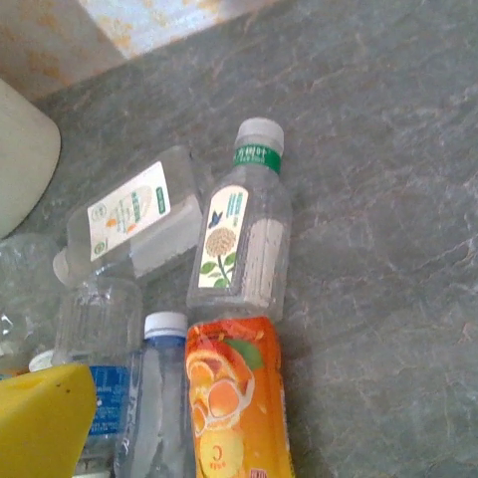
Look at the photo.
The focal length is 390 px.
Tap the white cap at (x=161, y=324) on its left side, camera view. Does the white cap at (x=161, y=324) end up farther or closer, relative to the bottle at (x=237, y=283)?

closer

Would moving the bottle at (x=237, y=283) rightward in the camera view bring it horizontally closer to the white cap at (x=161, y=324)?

no

